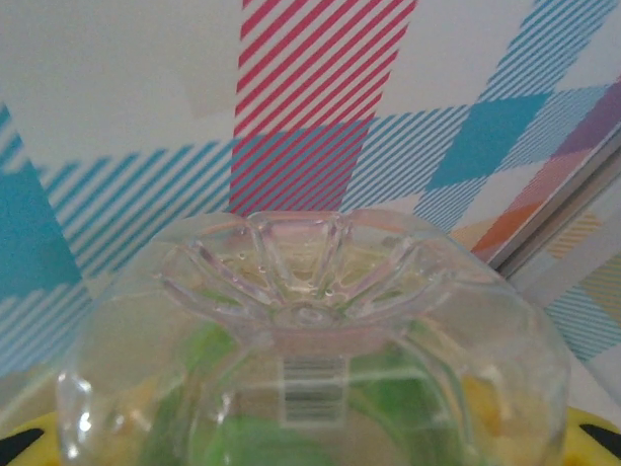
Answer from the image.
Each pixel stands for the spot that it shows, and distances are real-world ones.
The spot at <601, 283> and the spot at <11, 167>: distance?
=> The spot at <11, 167> lies at a distance from the spot at <601, 283> of about 62.7 centimeters.
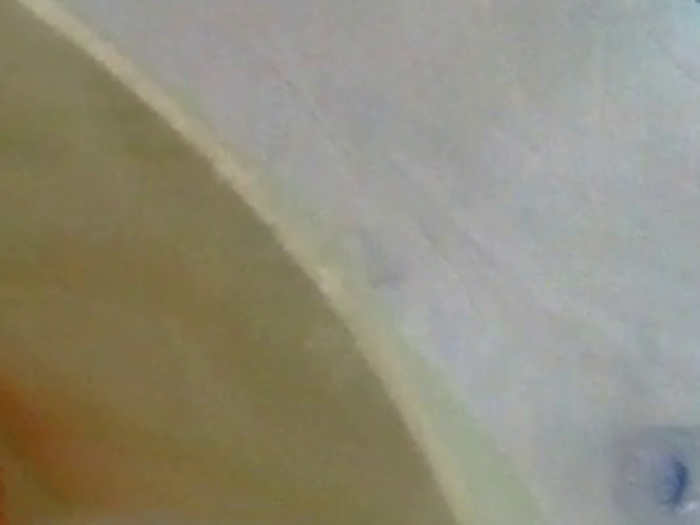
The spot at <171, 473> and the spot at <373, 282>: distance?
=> The spot at <373, 282> lies at a distance from the spot at <171, 473> of about 31.3 centimeters.
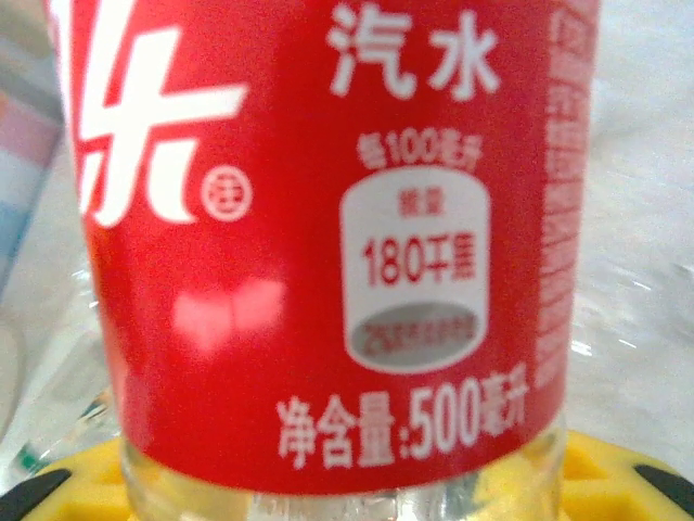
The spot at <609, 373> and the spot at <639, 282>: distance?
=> The spot at <639, 282> lies at a distance from the spot at <609, 373> of about 5.0 centimeters.
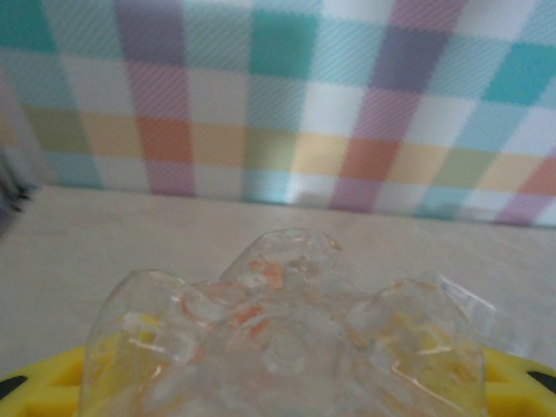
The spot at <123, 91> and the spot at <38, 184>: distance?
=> The spot at <38, 184> lies at a distance from the spot at <123, 91> of about 28.9 centimeters.
